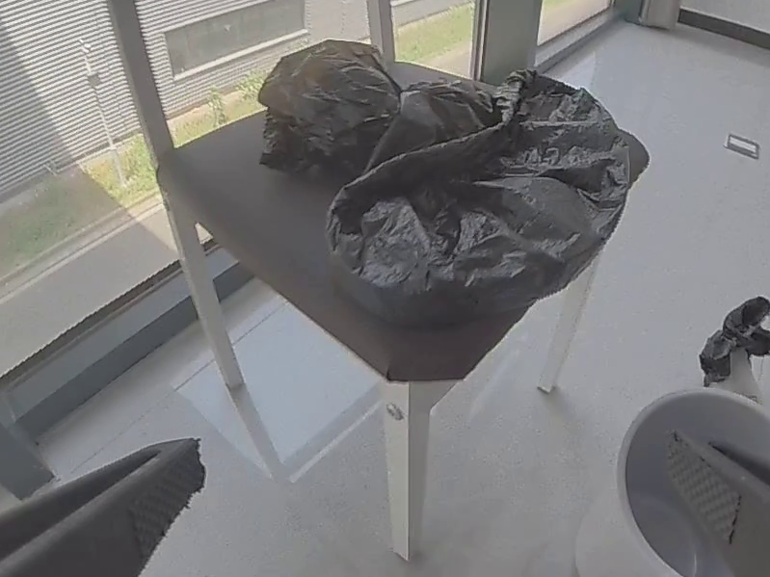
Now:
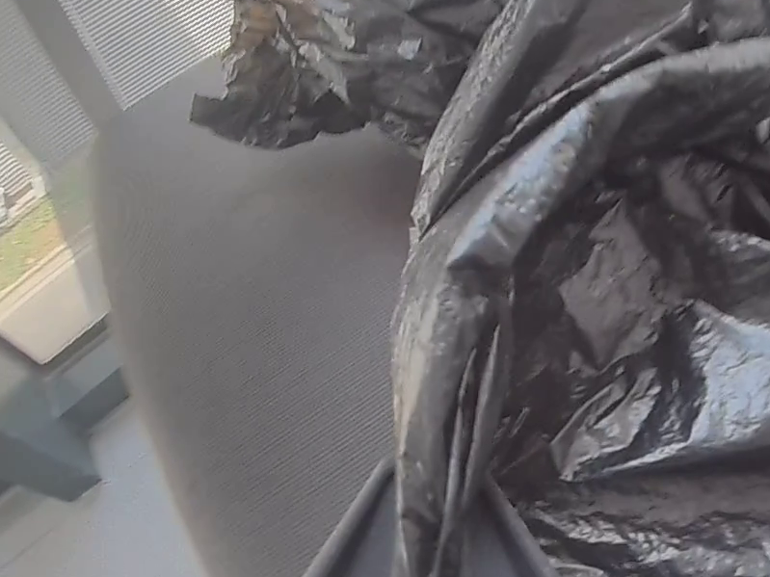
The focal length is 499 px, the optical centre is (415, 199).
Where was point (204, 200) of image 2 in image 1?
[261, 181]
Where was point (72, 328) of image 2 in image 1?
[27, 349]
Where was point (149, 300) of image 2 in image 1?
[243, 217]
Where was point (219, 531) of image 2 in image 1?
[301, 280]
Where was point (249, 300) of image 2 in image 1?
[298, 210]
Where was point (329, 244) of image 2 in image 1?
[329, 192]
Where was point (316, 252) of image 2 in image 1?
[324, 195]
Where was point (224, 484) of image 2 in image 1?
[301, 264]
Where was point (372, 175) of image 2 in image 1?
[342, 171]
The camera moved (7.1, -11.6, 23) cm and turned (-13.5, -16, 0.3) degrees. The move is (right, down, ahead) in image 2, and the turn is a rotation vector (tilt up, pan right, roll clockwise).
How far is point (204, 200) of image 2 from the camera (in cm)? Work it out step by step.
Same point in image 1: (261, 181)
Lens distortion: too large to triangulate
Depth ≈ 19.3 cm
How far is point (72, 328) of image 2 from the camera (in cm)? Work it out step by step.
Same point in image 1: (27, 349)
Lens distortion: too large to triangulate
Depth ≈ 59.8 cm
